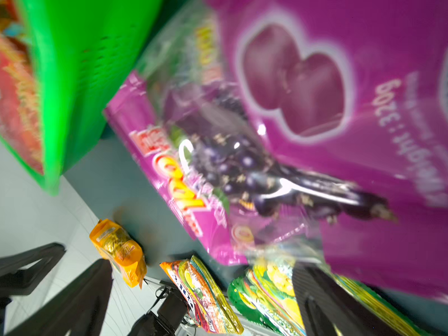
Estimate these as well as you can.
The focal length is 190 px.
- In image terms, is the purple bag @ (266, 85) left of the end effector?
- no
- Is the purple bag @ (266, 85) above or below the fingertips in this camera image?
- above
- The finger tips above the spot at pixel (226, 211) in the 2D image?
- no
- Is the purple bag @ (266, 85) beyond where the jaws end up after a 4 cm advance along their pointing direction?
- no
